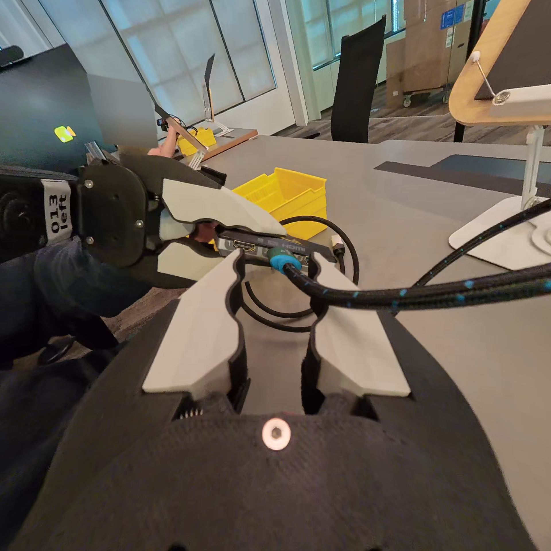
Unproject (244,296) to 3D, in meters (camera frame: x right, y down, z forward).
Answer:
(-0.056, 0.038, 0.416)

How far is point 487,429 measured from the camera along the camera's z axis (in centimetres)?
19.3

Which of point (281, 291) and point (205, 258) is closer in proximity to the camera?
point (205, 258)

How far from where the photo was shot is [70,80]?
2.516 meters

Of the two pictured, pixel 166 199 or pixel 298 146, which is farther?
pixel 298 146

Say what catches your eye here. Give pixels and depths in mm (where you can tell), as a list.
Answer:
- yellow bin [286,197]
- black braided cable [387,293]
- switch [298,247]: 168 mm
- thin black cable [356,267]
- blue collar [278,258]: 139 mm

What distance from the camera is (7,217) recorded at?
0.351ft

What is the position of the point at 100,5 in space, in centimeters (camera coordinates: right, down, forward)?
(-246.3, -381.5, 326.1)

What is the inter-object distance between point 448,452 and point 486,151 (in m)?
0.702

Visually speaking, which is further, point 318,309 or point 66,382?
point 66,382

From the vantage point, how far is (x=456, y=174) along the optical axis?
48.4 centimetres

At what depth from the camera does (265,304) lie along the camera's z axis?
38.5 cm

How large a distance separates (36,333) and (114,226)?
316 mm

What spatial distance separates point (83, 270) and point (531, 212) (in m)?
0.456

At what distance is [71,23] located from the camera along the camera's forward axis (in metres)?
3.230

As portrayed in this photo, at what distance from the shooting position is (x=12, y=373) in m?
0.264

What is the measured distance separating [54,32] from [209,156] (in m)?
3.884

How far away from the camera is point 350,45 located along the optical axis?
1.100 meters
